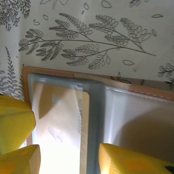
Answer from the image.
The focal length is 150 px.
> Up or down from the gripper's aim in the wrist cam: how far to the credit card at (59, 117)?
Offset is 0.2 in up.
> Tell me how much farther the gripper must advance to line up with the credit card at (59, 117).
Something like 1.2 in.
